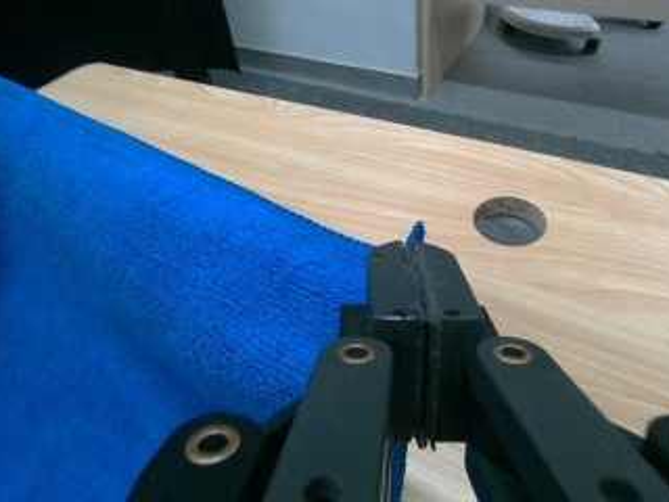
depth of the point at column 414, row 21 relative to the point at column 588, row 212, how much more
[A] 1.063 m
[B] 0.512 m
[A]
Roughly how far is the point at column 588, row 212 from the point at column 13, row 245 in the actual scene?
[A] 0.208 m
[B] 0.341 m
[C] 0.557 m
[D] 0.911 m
[B]
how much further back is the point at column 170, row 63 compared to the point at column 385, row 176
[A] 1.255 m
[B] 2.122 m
[A]
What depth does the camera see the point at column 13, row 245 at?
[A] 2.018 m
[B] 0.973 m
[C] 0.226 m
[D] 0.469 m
[C]
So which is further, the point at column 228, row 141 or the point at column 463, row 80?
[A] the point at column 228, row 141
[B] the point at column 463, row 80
[B]
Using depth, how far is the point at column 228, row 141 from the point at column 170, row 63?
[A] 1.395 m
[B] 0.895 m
[A]
